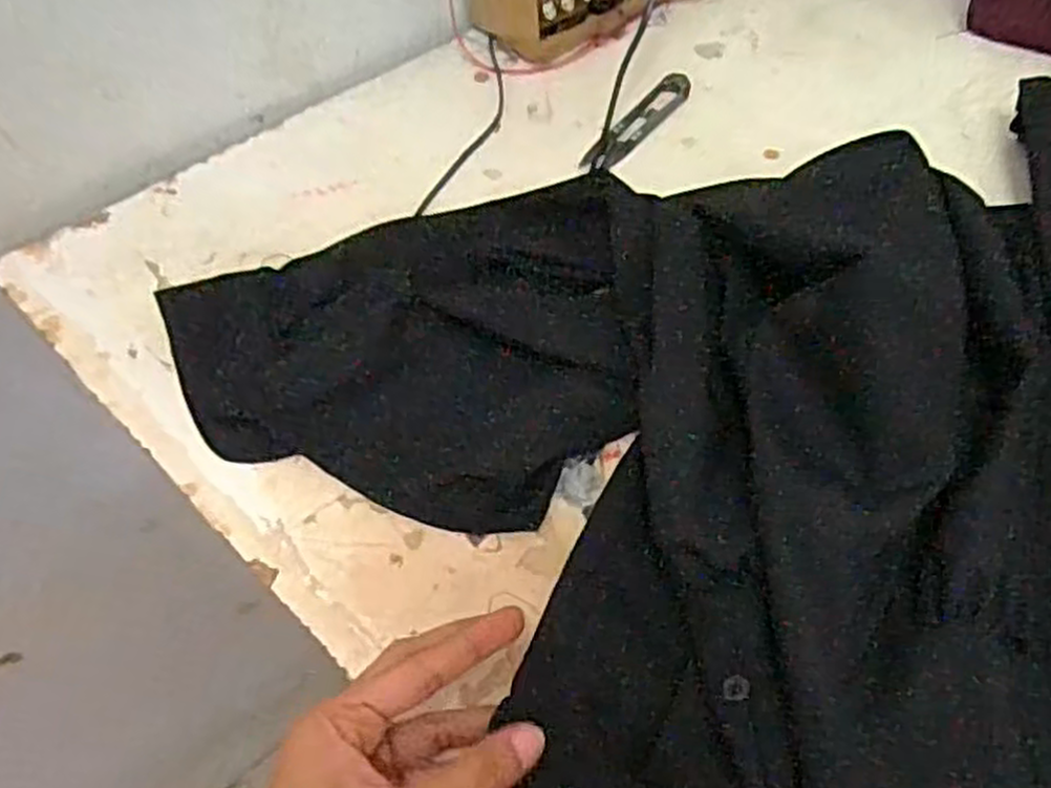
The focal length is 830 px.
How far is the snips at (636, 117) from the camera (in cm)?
57.9
